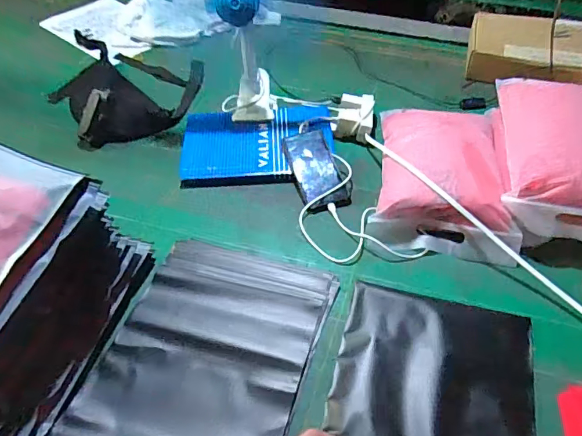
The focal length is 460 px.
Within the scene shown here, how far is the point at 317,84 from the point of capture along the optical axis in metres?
1.03

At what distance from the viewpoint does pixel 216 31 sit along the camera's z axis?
1131mm

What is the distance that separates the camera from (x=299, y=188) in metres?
0.81

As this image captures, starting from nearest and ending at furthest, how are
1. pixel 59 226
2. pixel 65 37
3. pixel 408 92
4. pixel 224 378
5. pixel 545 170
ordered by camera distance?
pixel 59 226, pixel 224 378, pixel 545 170, pixel 408 92, pixel 65 37

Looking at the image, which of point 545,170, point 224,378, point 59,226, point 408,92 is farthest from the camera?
point 408,92

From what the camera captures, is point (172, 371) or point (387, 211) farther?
point (387, 211)

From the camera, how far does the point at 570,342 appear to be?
61.7 centimetres

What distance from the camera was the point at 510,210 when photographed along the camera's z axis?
2.256 feet

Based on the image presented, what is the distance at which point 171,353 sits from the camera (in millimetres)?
628

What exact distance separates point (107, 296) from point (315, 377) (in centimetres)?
30.2

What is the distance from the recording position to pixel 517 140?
0.74 meters

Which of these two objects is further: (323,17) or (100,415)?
(323,17)

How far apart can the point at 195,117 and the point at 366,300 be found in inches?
20.11

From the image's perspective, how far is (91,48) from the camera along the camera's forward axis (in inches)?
44.35

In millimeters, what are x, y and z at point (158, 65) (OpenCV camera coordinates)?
(-304, -354, 1088)

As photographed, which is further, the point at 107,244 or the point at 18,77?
the point at 18,77

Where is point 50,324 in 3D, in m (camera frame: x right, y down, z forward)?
(-0.277, 0.123, 0.553)

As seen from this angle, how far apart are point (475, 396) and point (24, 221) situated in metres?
0.56

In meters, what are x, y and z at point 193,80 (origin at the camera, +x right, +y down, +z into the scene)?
(-0.213, -0.303, 1.030)

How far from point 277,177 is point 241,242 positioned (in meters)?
0.14

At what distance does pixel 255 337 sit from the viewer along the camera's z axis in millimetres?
642

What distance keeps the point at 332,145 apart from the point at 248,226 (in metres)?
0.22

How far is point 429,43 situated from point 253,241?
2.508 ft
